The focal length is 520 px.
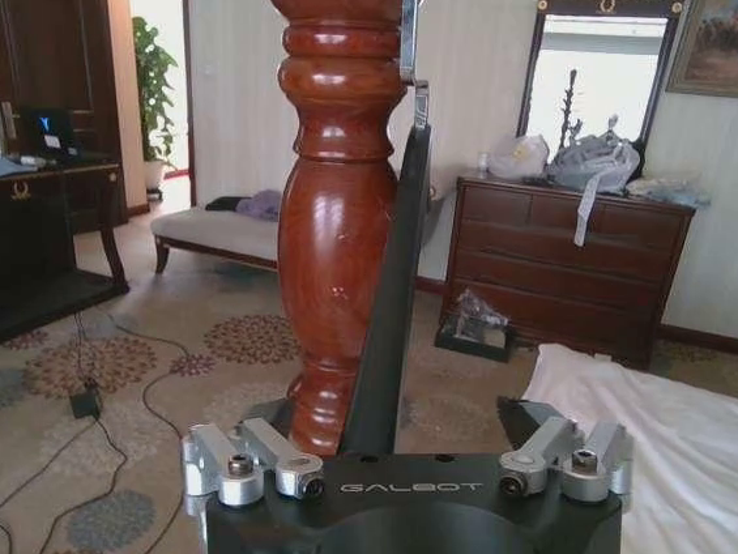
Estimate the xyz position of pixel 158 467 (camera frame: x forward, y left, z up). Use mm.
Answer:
(1764, 732, -663)

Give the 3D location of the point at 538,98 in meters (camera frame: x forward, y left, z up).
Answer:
(2.982, -0.978, 1.025)

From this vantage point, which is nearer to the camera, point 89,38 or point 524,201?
point 524,201

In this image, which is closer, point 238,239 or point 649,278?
point 649,278

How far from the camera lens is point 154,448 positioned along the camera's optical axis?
72.76 inches

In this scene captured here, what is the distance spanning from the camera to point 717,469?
1.04 meters

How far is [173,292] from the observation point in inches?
126.30

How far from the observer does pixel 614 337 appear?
2.79 m

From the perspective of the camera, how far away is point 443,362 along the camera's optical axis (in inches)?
105.05

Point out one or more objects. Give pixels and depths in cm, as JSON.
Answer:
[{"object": "post", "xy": [333, 233], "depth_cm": 29.5}]

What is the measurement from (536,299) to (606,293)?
14.30 inches

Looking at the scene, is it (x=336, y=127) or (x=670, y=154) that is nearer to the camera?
(x=336, y=127)

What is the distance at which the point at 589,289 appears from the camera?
9.059ft

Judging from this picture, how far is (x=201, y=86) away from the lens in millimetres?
3801

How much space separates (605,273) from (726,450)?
1.72 meters

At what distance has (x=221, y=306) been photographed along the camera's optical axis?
308.1 cm

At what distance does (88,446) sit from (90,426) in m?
0.12

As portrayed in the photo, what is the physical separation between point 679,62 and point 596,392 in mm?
2299
